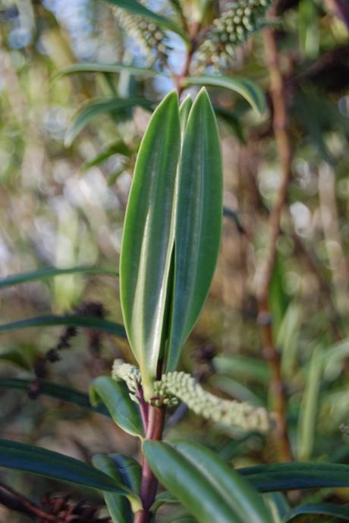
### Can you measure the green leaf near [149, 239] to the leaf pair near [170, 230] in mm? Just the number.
7

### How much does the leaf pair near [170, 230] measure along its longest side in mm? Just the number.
92

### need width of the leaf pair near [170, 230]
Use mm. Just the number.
28

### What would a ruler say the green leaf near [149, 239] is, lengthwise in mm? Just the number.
90

